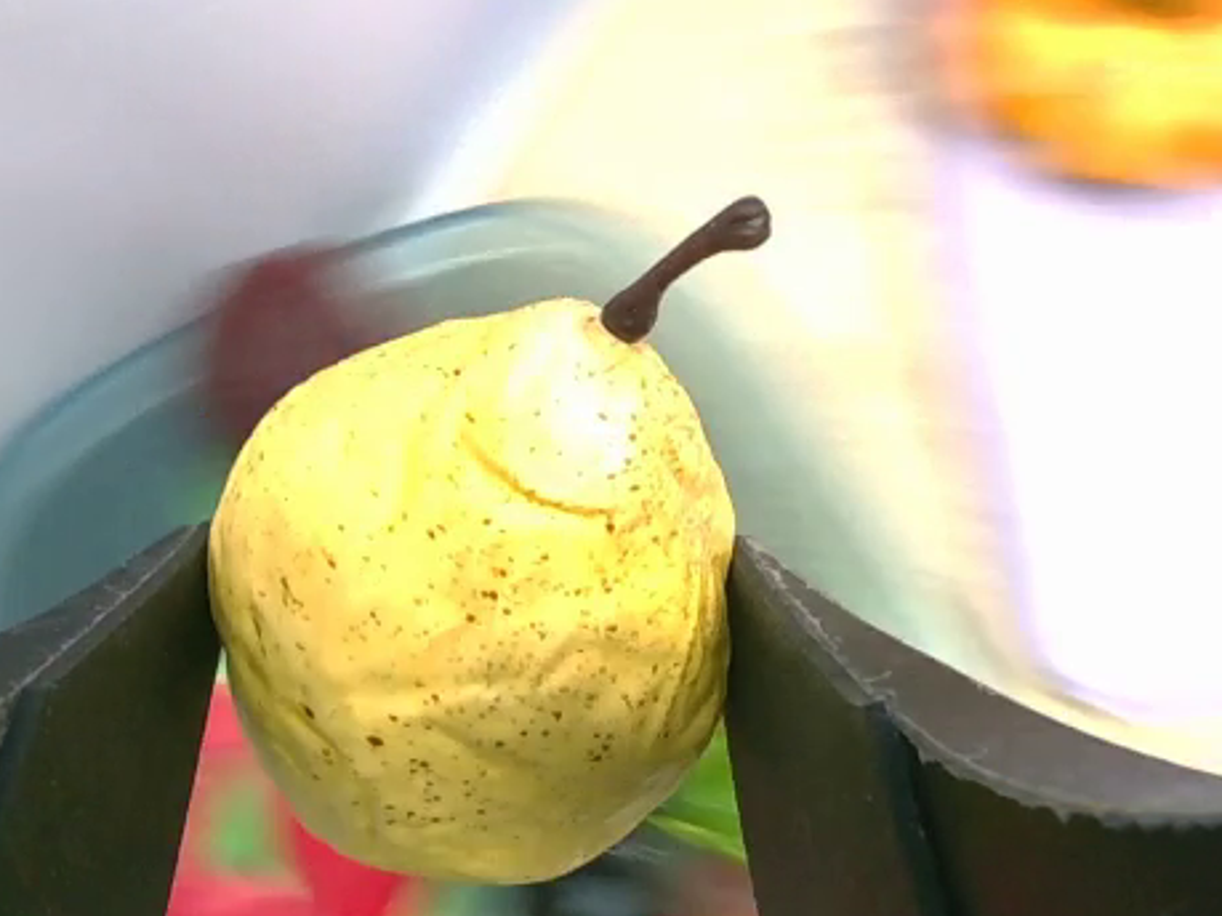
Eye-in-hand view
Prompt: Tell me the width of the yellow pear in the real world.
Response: The yellow pear is approximately 6 cm in width.

